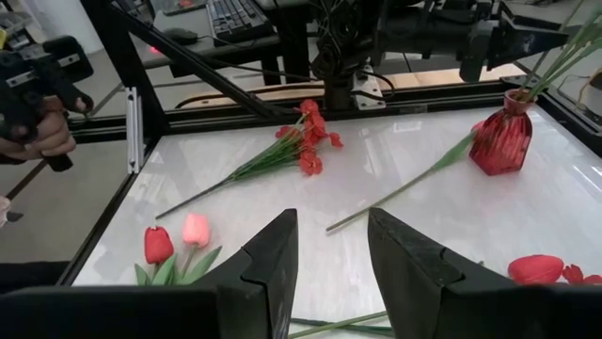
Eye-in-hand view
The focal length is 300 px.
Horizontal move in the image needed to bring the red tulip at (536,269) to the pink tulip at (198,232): left.
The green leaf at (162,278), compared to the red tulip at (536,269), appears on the left side in the image.
